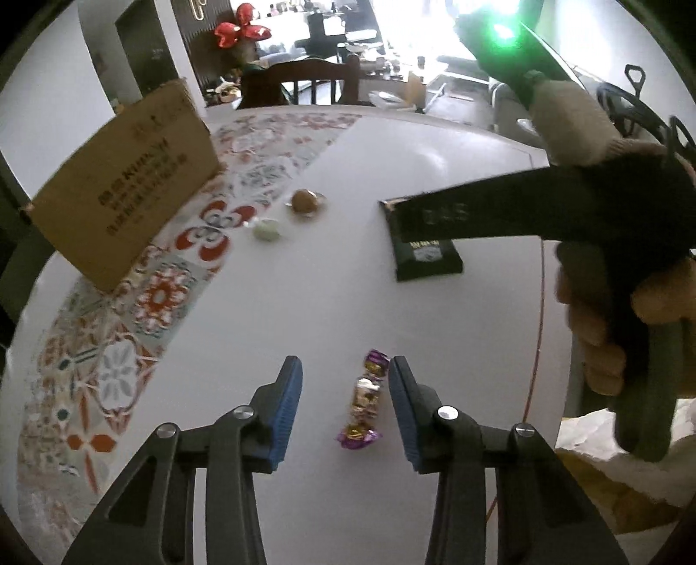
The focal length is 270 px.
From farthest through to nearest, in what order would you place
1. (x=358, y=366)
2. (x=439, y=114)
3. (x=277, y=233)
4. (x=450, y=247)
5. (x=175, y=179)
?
1. (x=439, y=114)
2. (x=175, y=179)
3. (x=277, y=233)
4. (x=450, y=247)
5. (x=358, y=366)

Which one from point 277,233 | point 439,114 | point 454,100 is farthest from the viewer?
point 454,100

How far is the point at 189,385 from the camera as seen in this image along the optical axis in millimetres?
165

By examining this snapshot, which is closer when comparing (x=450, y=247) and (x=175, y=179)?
(x=450, y=247)

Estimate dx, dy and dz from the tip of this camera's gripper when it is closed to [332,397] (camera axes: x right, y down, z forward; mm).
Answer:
(-7, 27, 23)

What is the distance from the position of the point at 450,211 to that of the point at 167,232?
1.006 ft

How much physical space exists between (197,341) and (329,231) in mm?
142

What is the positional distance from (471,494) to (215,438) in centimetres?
6.9

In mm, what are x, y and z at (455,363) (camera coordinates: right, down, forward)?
(70, 43, 155)

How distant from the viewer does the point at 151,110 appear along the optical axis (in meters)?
0.175

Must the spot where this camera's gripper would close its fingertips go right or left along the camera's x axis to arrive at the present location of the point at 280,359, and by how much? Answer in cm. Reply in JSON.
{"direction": "left", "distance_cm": 4.2}

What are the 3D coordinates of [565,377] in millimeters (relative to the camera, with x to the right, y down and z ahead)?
(157, 58, 135)

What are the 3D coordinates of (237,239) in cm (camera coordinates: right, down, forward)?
(-10.1, -5.3, 23.4)

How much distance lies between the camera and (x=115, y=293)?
225 millimetres

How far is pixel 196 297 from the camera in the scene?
20.5 centimetres

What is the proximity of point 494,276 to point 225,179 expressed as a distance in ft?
1.056

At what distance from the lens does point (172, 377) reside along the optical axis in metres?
0.169

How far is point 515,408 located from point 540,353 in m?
0.045

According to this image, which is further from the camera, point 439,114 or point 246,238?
point 439,114

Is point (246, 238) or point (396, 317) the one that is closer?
point (396, 317)

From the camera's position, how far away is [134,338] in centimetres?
19.1

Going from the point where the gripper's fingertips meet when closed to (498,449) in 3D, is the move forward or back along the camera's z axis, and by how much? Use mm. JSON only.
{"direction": "back", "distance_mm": 69}

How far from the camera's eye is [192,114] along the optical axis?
22.6 cm

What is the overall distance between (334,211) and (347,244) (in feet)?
0.142

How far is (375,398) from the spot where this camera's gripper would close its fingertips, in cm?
2.9

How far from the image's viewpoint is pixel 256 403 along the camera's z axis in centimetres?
8.3

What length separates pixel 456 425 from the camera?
70 millimetres
